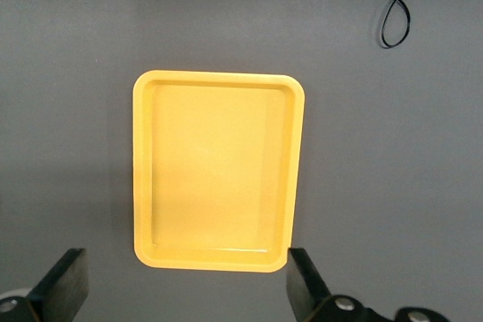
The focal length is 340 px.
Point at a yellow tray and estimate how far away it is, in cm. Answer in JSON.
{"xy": [216, 134], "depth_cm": 56.6}
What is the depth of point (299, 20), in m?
0.53
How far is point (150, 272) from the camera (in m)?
0.62
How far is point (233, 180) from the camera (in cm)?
58.0
